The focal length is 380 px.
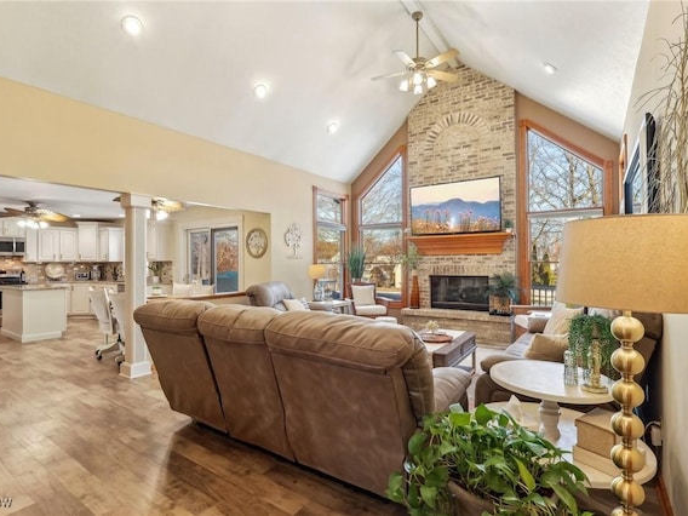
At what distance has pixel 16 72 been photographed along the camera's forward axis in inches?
134

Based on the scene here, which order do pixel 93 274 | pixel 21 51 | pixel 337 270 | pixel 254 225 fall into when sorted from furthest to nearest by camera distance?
pixel 93 274 > pixel 337 270 > pixel 254 225 > pixel 21 51

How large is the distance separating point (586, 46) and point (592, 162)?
2.69 m

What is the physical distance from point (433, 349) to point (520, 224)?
11.8 feet

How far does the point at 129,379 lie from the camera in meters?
4.23

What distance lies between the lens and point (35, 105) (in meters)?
3.58

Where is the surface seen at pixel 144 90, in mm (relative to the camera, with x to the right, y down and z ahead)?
(-2221, -1867, 4120)

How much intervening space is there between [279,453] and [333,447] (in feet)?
1.71

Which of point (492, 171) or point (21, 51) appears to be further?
point (492, 171)

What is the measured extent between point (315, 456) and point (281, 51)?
4.45 metres

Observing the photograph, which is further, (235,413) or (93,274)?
(93,274)

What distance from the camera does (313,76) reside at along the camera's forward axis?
5.21 meters

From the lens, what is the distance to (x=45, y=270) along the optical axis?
9.03 metres

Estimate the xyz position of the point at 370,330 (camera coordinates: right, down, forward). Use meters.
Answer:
(0.12, 0.34, 1.76)

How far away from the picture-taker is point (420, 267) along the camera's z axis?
7.24 metres

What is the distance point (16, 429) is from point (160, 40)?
375cm

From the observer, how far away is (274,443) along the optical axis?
2.35m

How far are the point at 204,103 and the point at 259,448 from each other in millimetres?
4032

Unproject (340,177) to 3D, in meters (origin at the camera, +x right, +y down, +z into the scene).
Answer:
(-0.07, -1.64, 7.69)

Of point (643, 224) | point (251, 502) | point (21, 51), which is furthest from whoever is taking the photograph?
point (21, 51)

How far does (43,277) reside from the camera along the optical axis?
29.5 feet

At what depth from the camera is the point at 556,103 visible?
5.65 metres

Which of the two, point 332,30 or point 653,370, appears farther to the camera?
point 332,30
